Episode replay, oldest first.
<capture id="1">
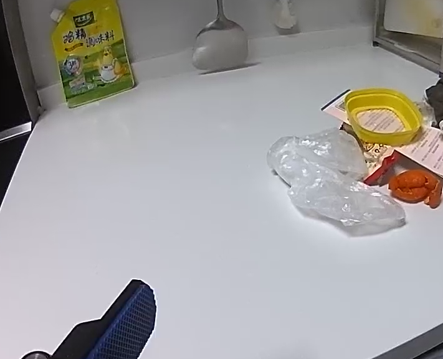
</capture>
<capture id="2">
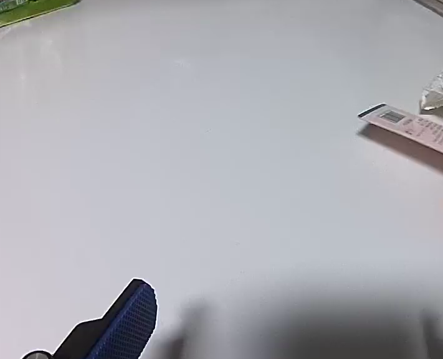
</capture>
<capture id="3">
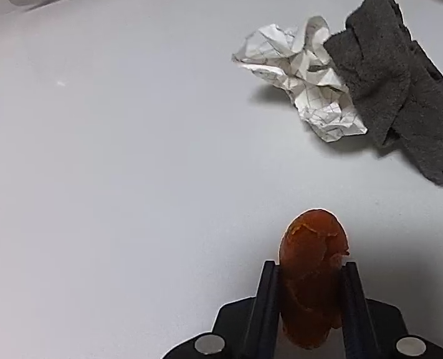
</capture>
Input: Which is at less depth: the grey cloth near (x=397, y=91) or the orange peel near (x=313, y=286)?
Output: That would be the orange peel.
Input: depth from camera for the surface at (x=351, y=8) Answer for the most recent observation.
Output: I'd say 0.321 m.
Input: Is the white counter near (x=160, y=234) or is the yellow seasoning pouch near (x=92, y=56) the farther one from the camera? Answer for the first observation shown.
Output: The yellow seasoning pouch.
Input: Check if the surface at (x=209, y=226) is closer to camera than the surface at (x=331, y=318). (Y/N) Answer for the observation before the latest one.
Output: N
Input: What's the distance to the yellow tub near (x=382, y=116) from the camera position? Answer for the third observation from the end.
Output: Roughly 0.356 m from the viewpoint.
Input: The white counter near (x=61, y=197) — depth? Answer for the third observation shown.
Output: The depth is 0.191 m.
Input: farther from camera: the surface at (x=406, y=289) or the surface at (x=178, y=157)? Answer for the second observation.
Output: It would be the surface at (x=178, y=157).
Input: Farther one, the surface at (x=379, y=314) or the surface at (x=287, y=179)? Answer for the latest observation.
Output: The surface at (x=287, y=179), by depth.
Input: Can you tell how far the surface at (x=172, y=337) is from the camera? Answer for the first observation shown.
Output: Looks like 0.236 m.
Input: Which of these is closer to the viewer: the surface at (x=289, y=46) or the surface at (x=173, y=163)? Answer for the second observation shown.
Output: The surface at (x=173, y=163) is closer to the camera.
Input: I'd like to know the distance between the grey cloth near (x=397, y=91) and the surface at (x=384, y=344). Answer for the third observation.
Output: Roughly 0.115 m.
